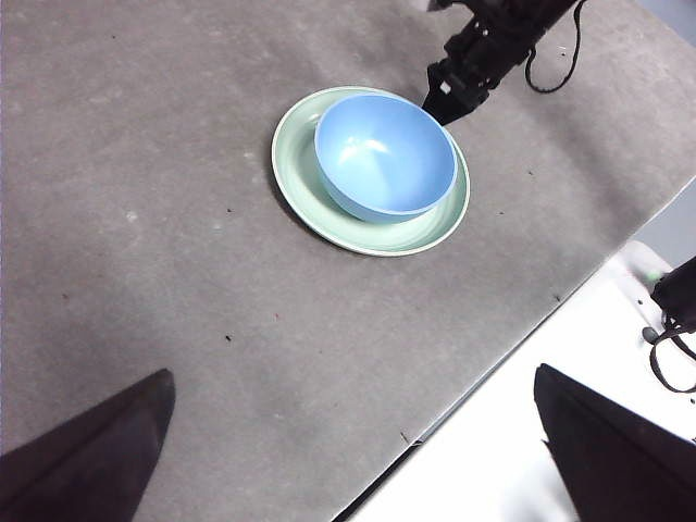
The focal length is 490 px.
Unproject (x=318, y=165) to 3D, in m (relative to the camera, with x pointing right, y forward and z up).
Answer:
(-0.035, 0.450, 0.087)

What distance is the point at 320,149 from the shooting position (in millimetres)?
461

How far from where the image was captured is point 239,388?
37.4 centimetres

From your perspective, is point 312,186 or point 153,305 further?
point 312,186

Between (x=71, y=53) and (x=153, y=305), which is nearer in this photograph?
(x=153, y=305)

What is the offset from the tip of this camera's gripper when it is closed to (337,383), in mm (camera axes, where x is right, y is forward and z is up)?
(-16, 272, -68)

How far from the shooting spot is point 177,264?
409 mm

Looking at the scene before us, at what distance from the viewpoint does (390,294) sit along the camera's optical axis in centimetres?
45.0

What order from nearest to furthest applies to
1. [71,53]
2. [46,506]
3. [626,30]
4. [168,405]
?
[46,506]
[168,405]
[71,53]
[626,30]

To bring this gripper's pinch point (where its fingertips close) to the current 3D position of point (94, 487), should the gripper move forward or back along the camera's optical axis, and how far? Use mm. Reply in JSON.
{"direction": "back", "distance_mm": 32}

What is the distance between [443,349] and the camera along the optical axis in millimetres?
435

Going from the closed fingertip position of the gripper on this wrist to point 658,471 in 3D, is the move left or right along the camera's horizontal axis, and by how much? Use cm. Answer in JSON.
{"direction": "right", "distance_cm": 4.6}

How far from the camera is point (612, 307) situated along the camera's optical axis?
0.506 meters

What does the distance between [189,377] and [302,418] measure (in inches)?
3.53

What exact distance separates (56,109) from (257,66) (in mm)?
205

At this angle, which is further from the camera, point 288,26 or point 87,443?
point 288,26

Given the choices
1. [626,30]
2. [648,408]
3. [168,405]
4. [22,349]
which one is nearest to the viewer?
[168,405]

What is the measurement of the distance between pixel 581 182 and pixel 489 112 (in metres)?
0.138

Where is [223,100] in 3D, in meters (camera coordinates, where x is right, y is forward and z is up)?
(-0.137, 0.511, 0.166)

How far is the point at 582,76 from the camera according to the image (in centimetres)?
70.3

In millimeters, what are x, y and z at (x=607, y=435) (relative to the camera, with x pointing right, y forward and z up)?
(46, 90, -32)

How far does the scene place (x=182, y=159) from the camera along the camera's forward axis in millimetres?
462

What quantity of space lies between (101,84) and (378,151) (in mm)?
278

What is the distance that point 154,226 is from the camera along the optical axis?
1.380 feet

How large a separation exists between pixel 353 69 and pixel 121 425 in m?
0.556

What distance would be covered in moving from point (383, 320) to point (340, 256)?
0.235 ft

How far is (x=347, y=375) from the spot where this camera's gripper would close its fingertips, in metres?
0.285
